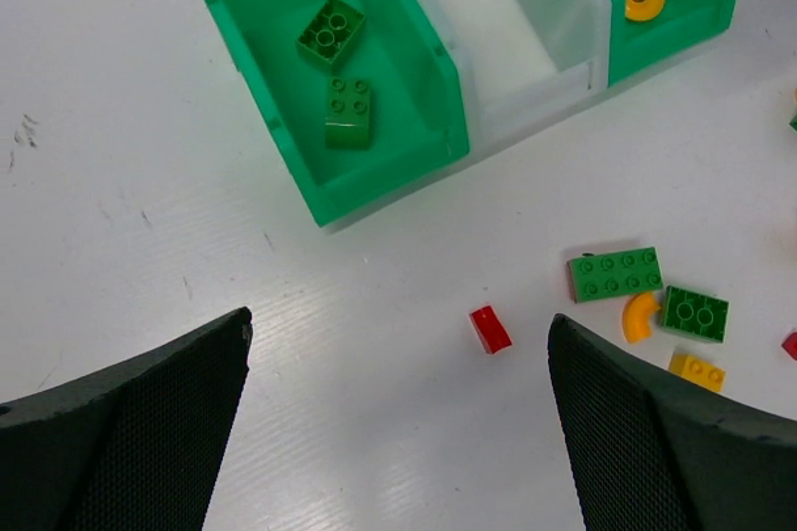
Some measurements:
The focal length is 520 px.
[request] Is the yellow brick at x=686, y=363 inside a full-height crop that spans from the image's left edge to the gripper?
[reply] No
[request] Scanning the photo from top to bottom, which of the green brick at x=619, y=274 or the yellow brick at x=686, y=363 would you reach first?
[reply] The green brick
[request] Swinging the camera left or right: which one points it more away from the green brick at x=619, y=274?
[reply] Left
[request] If this photo were printed as a transparency, would the yellow brick at x=686, y=363 appear on the right or left when viewed face-down?
[reply] Left
